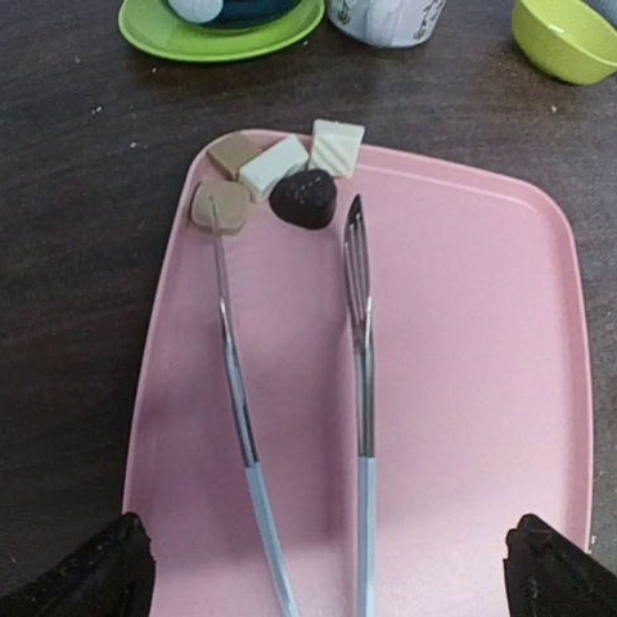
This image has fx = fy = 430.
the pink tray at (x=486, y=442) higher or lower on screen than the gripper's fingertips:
higher
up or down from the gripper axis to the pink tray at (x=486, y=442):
down
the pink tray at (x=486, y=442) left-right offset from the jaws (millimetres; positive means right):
+76
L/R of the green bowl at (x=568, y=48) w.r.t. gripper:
right
